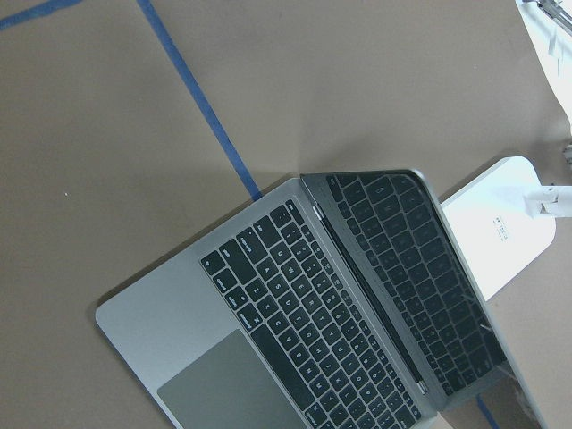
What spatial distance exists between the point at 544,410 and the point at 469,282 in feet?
1.43

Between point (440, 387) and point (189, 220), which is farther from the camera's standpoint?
point (440, 387)

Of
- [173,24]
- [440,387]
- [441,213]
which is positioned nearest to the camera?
[441,213]

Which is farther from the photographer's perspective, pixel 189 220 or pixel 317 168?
pixel 317 168

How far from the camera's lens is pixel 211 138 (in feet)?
1.21

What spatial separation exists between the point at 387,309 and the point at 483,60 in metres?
0.31

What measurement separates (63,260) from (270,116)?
0.21 m

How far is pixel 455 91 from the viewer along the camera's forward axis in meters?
0.47

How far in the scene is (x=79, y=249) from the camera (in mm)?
332

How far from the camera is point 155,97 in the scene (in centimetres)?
35.3

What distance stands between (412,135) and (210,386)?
323 mm

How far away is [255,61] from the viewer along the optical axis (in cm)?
38.5

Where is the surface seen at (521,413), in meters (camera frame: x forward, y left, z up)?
(0.287, -0.163, -0.136)

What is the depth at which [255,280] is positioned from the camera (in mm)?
379

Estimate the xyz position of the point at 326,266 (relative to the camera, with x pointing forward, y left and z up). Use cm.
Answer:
(40.5, -3.9, -4.9)

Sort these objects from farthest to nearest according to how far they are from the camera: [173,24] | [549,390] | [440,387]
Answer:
[549,390]
[440,387]
[173,24]

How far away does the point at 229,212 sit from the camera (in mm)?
376

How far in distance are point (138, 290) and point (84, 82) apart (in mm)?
173

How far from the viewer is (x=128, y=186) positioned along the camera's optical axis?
1.133ft

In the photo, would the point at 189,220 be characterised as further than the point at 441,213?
Yes

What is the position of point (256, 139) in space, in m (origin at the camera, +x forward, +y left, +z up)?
(0.386, 0.027, 0.071)

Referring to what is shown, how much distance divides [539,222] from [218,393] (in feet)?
1.35

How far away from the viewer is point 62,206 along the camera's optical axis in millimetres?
328
